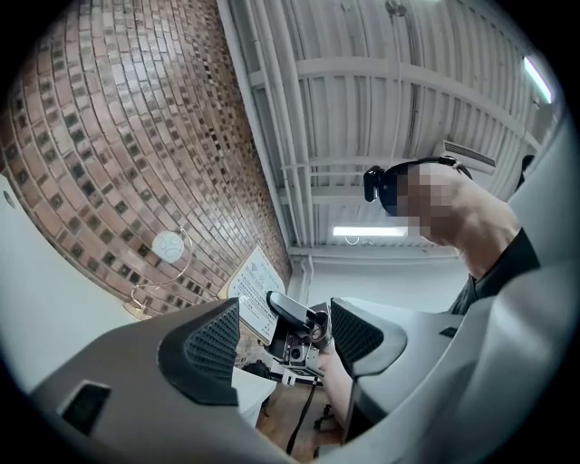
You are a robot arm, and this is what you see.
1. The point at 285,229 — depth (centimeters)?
258.0cm
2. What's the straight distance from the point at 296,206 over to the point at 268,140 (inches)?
42.0in
